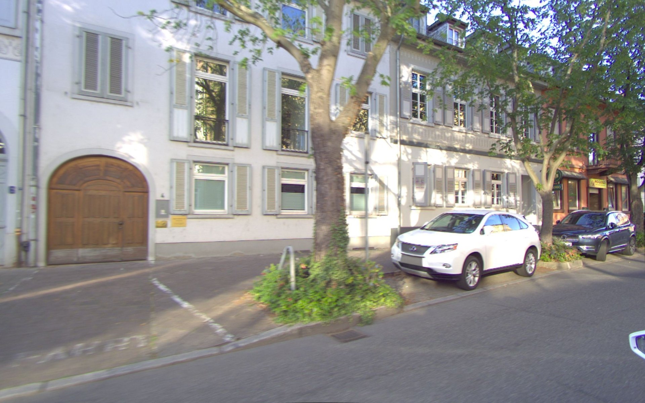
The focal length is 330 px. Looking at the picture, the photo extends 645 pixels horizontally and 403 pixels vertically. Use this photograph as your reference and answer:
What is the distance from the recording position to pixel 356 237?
12.6 m

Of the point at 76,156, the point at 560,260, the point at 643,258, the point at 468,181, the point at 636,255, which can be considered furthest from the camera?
the point at 468,181

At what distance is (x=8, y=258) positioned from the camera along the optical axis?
782 centimetres

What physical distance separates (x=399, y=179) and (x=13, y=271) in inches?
473

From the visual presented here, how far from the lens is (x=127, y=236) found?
912 cm

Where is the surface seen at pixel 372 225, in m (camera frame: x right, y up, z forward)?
(1.85, -0.82, 12.96)

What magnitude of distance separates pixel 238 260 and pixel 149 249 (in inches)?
99.5

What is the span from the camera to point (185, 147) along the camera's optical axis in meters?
9.73

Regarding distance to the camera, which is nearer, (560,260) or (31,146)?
(31,146)

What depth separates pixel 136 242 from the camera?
9.22 metres

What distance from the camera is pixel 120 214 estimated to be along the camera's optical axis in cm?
907

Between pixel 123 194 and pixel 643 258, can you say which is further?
pixel 643 258

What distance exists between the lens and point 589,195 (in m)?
22.0

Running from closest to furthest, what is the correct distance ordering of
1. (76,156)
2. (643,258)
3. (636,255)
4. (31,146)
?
(31,146)
(76,156)
(643,258)
(636,255)

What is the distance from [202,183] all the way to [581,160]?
2274 centimetres

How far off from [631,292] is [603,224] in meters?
7.73

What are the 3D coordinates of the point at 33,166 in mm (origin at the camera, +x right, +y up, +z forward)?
(-7041, 868, 7994)

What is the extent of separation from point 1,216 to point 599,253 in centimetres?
1808

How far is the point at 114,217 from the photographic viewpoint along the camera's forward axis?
355 inches

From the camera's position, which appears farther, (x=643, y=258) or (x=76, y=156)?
(x=643, y=258)

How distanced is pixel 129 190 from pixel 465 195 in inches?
545

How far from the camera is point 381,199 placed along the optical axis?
517 inches

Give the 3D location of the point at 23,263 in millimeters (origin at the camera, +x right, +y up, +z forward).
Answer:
(-7118, -1337, 7795)
